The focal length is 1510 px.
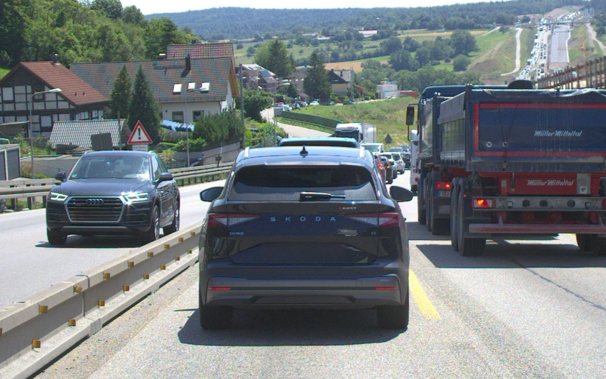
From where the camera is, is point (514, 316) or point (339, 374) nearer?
point (339, 374)

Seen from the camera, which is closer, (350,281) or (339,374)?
(339,374)

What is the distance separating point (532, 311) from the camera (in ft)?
48.6

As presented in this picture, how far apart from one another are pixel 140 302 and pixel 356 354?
3.93 meters

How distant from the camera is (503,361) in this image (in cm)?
1119

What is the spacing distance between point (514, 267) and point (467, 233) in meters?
3.41

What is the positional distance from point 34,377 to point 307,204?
3.05 meters

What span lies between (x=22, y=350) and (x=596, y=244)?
15.2 m

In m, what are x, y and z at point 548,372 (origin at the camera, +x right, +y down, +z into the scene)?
(1.73, 1.28, 10.61)

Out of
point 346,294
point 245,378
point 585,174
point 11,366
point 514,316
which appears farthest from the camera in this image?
point 585,174

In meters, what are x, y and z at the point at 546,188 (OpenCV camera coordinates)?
(3.47, -0.01, 21.40)

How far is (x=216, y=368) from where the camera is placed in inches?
426

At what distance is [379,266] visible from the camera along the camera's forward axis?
12105 millimetres

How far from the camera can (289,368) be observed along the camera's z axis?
35.7ft

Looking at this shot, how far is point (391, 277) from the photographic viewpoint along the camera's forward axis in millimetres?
12132

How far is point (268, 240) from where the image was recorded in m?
12.1

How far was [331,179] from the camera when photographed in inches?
484

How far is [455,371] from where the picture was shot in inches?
421

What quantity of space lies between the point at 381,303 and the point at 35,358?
9.81 feet

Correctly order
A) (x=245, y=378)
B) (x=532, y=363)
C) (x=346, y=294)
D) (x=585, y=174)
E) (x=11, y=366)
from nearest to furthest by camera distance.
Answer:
(x=11, y=366), (x=245, y=378), (x=532, y=363), (x=346, y=294), (x=585, y=174)

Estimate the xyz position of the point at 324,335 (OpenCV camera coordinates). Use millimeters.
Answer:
(186, 1227, 12760)

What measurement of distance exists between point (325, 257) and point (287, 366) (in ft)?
4.56

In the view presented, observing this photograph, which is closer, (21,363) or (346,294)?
(21,363)
